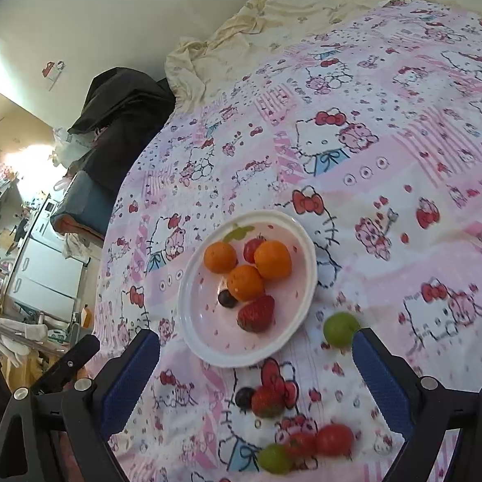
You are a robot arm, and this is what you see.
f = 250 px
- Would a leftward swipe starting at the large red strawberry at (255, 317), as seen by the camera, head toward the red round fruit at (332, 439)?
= no
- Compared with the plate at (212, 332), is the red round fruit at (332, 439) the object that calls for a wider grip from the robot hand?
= no
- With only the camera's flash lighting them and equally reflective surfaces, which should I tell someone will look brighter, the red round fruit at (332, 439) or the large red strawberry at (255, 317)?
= the red round fruit
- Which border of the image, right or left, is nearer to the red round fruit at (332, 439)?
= right
